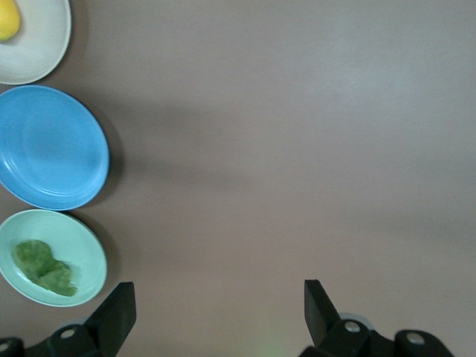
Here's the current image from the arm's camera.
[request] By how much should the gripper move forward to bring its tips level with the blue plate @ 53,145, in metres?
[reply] 0.307 metres.
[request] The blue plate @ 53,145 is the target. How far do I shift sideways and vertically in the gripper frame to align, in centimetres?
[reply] 28.4 centimetres to the left, 8.0 centimetres up.
